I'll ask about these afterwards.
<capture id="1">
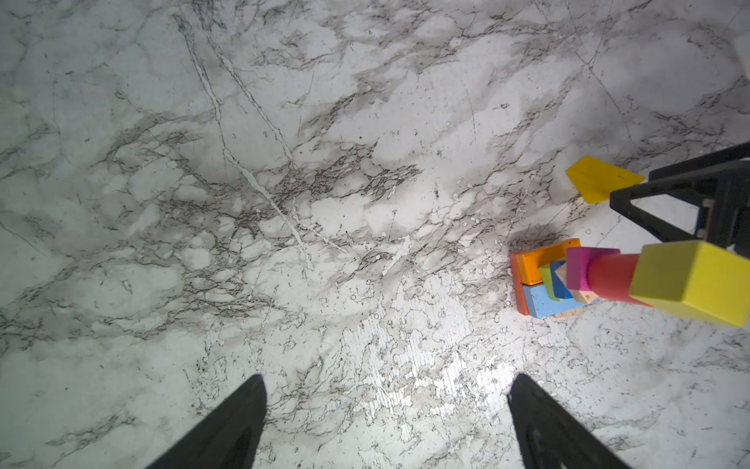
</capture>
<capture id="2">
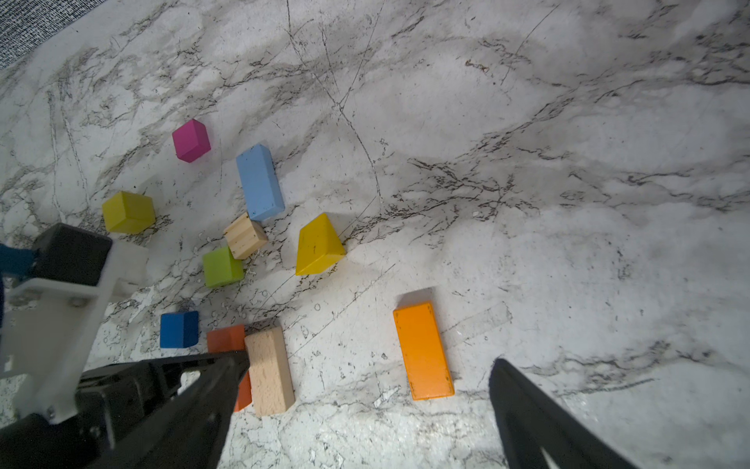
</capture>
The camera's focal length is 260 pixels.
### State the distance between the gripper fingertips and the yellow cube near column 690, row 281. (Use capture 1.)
Roughly 150 millimetres

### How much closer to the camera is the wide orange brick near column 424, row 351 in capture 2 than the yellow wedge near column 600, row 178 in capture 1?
77 millimetres

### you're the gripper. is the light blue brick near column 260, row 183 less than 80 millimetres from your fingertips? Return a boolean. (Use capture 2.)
False

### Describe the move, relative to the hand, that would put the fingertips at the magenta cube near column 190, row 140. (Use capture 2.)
Left: 172 millimetres, then up: 41 millimetres, then forward: 213 millimetres

